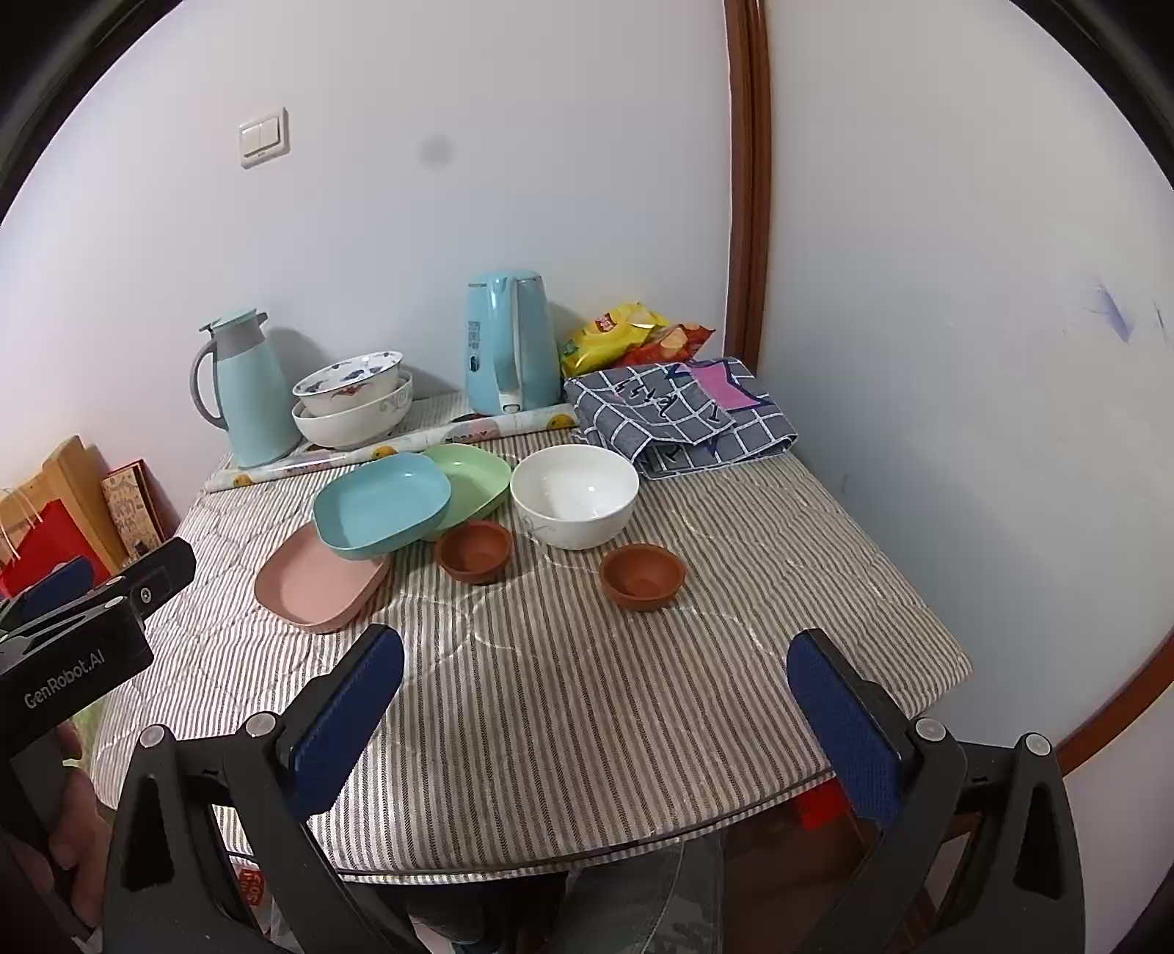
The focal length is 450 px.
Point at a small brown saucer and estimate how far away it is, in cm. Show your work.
Location: (642, 577)
Opposite edges: (599, 577), (684, 577)
Span in the image = 684 - 599 = 85 px
True span: about 7.2 cm
Depth = focal length * true span / span in the image = 450 * 7.2 / 85 = 38.1 cm
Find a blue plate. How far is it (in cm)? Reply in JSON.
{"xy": [385, 505], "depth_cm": 43.6}
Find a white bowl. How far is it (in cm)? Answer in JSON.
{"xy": [572, 494], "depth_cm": 47.1}
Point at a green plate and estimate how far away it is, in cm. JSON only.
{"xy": [478, 475], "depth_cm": 52.2}
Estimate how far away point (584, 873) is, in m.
0.298
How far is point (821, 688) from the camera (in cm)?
8.8
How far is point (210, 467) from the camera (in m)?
0.664
